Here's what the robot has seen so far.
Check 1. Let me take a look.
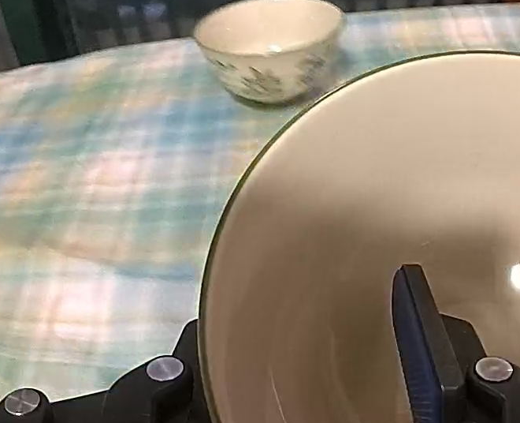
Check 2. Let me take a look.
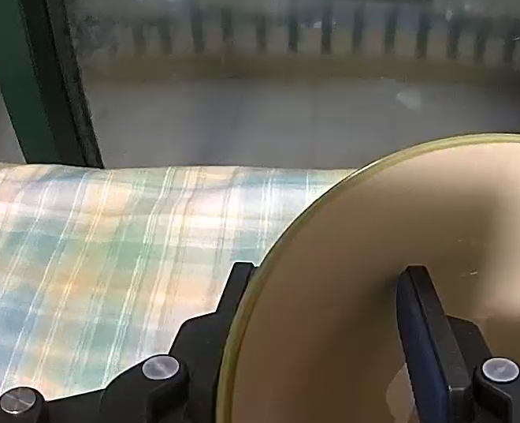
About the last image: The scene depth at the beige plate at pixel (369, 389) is 122 mm.
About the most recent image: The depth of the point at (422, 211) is 117 mm.
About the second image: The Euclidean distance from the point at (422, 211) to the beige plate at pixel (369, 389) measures 50 mm.
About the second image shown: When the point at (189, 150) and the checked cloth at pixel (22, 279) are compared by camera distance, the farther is the point at (189, 150).
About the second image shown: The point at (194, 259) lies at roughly 330 mm from the camera.
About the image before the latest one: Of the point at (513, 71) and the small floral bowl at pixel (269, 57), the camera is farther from the small floral bowl at pixel (269, 57).
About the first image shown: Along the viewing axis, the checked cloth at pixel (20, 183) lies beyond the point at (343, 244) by 258 mm.
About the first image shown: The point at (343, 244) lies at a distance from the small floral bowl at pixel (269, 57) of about 246 mm.
